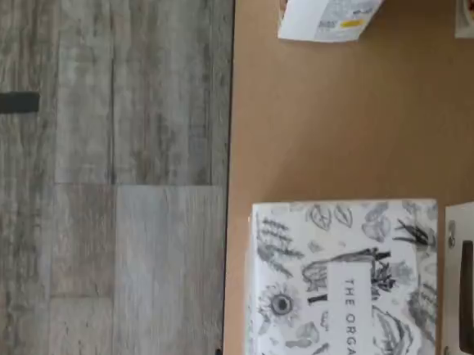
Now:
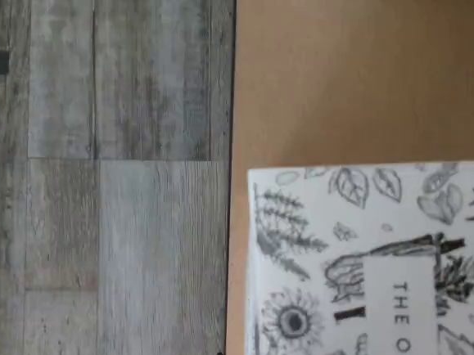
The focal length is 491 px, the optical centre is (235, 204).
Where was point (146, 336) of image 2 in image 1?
[154, 337]
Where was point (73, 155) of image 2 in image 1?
[93, 181]
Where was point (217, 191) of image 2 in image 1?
[216, 212]
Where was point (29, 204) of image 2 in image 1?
[55, 223]
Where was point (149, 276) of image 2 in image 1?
[157, 284]
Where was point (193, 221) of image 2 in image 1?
[196, 237]
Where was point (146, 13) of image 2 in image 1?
[156, 61]
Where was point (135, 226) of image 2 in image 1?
[146, 241]
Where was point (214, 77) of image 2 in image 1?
[215, 114]
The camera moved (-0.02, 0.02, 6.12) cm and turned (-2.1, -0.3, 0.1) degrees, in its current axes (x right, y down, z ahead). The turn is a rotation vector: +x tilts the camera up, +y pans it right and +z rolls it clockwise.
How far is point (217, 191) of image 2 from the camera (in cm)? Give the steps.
Same point in image 1: (216, 212)
Lens distortion: small
Corrected for the turn = (216, 212) rotated by (2.1, 0.3, -0.1) degrees = (219, 194)
Parallax in y = 194 − 191 = 3 px, too small to triangulate
Depth ≈ 37.1 cm
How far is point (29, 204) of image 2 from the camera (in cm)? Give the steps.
Same point in image 1: (55, 223)
Lens distortion: small
Corrected for the turn = (55, 223) rotated by (2.1, 0.3, -0.1) degrees = (58, 205)
Parallax in x = 58 − 29 = 29 px
Pixels from centre = 58 − 235 = -177 px
Depth = (focal length × move right − pixels from centre × move ahead) / parallax = (491 × (-0.02) − (-177) × 6.12) / 29 = (-9.82 − (-1083.24)) / 29 = 1073.42 / 29 = 37.0 cm
